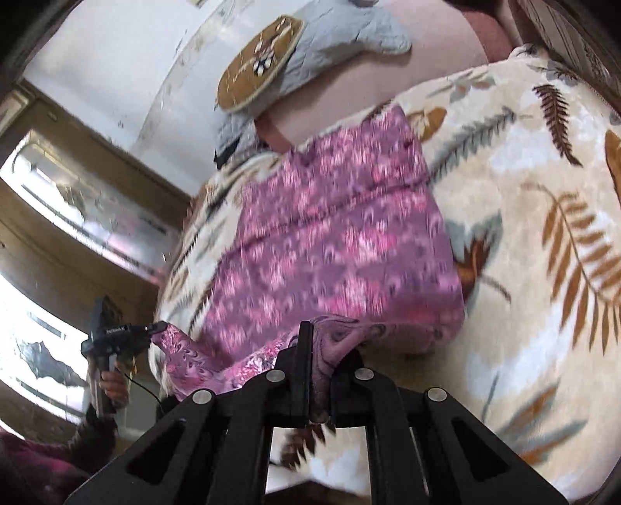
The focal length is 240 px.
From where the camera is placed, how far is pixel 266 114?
1.922ft

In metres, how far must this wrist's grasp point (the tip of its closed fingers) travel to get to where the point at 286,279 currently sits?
0.213

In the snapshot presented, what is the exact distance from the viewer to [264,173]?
644mm

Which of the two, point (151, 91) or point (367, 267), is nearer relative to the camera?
point (367, 267)

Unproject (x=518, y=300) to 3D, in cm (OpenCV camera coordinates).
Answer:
(15.9, 2.8, 13.5)

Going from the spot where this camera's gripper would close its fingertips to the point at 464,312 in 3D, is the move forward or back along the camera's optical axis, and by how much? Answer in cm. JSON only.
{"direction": "forward", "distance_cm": 3.8}

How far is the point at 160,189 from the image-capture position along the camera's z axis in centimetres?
111.0

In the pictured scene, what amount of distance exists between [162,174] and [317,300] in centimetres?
134.1

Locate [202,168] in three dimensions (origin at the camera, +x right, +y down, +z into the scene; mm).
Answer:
(-651, -561, 1188)

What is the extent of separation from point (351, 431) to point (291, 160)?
513 mm

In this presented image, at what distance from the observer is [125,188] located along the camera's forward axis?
0.945 meters

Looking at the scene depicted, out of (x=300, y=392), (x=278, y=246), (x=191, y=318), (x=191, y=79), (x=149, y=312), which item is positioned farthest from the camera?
(x=149, y=312)

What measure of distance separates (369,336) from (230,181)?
0.761m

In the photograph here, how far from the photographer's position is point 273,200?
0.494 meters

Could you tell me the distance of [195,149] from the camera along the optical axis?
1074 mm

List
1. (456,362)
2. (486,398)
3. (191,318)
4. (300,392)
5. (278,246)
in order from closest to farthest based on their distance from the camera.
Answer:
(300,392)
(486,398)
(456,362)
(278,246)
(191,318)

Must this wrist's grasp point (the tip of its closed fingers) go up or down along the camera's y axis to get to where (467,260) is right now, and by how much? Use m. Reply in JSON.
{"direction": "up", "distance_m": 0.041}

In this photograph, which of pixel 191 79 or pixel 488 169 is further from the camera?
pixel 191 79

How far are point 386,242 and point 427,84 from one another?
419mm

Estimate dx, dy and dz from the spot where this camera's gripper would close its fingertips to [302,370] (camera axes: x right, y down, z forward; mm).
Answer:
(-6, 4, -44)

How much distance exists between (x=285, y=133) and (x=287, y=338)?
632 mm

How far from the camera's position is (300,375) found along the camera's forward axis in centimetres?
8.2

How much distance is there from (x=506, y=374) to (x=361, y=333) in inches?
5.11

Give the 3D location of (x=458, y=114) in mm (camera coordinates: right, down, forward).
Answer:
(222, -234, 267)

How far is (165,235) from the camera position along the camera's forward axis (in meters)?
1.135

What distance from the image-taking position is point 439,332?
14.7 cm

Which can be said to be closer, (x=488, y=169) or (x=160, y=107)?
(x=488, y=169)
